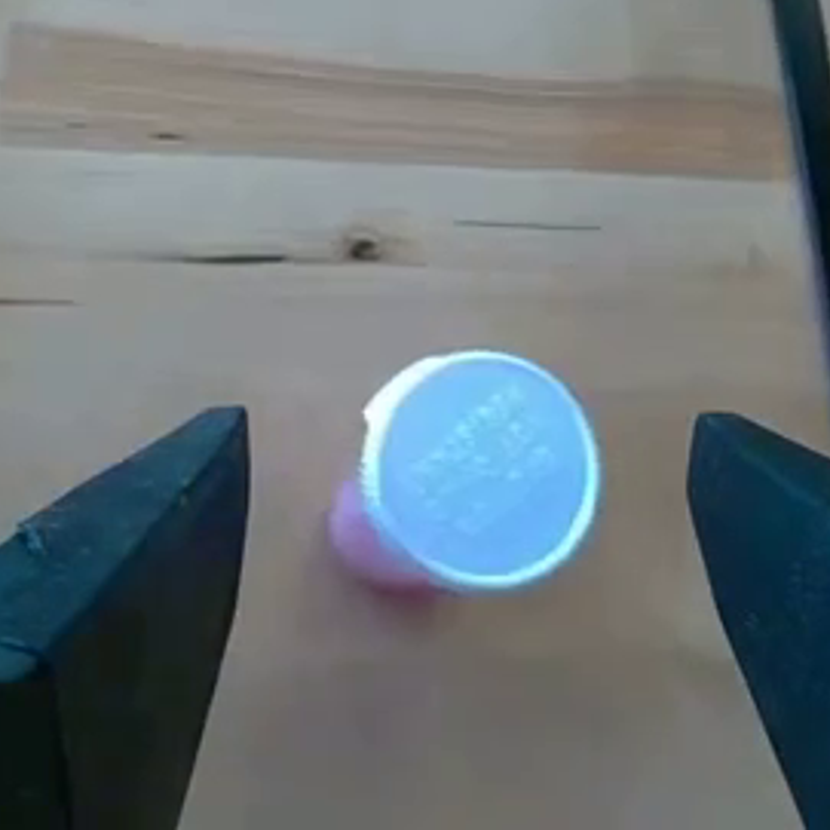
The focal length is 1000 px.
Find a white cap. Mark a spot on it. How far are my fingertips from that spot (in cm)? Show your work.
Where the fingertips would meet: at (490, 460), depth ≈ 11.0 cm
White cap: at (476, 476), depth ≈ 10.8 cm
Ahead = object depth - fingertip depth = 10.8 - 11.0 = -0.2 cm
Right of the fingertips ≈ -0.2 cm
Down from the fingertips ≈ 0.1 cm
Distance = √(ahead² + right² + down²) = √((-0.2)² + (-0.2)² + 0.1²) = 0.3 cm
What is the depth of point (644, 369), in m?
0.181
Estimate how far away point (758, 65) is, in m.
0.207
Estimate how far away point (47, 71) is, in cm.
18.0
